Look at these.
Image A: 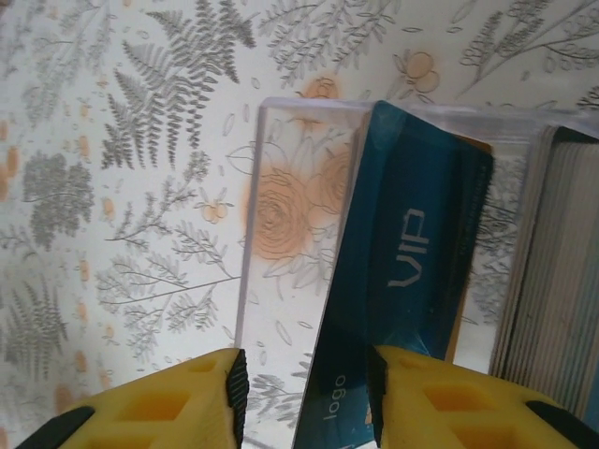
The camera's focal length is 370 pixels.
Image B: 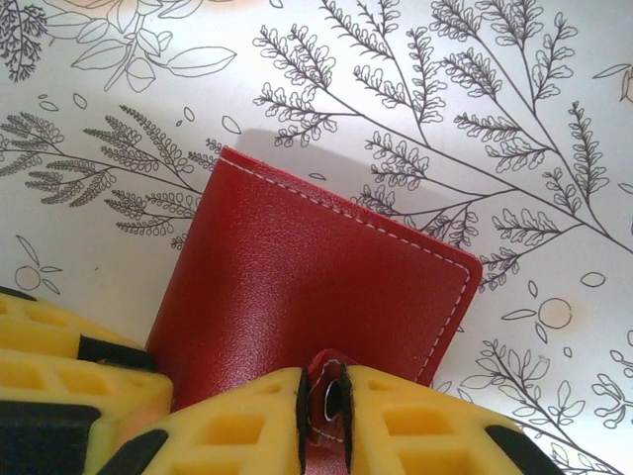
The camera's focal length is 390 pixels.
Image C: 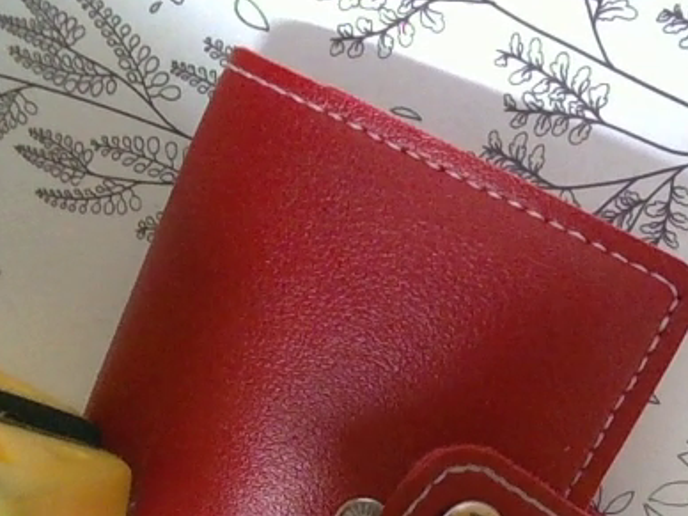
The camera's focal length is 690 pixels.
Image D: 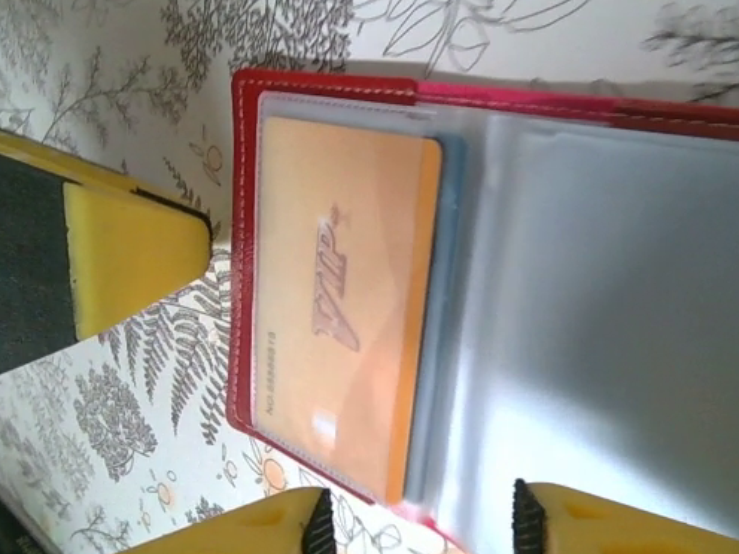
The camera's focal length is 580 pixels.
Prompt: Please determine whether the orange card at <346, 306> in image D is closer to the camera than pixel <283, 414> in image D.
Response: Yep.

